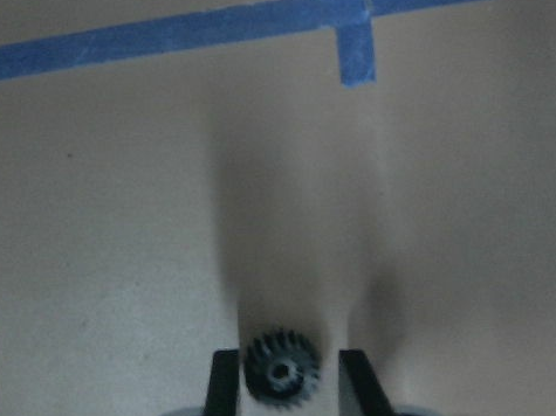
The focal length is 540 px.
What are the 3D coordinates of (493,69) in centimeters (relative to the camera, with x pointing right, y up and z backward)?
(6.0, 3.8, -15.3)

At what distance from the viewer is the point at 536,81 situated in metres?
0.153

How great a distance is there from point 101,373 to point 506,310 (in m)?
0.126

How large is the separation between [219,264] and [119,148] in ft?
0.152

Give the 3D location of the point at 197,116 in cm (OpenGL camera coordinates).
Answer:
(-2.4, 2.7, -15.9)

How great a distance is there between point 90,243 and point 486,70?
0.127 metres

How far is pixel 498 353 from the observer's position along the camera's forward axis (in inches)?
6.55

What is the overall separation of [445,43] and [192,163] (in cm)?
7.9

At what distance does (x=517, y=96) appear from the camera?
0.504ft

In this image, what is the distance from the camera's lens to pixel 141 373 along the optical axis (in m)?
0.173

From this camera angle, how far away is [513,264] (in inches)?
6.36

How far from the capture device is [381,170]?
0.521 ft

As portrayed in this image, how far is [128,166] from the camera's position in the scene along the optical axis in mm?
162

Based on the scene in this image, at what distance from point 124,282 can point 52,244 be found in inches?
1.01

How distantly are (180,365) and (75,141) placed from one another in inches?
3.02

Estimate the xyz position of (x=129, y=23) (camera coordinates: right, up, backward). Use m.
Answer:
(-0.043, 0.054, -0.155)

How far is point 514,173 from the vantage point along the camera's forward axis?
0.157 m

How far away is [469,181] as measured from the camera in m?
0.158
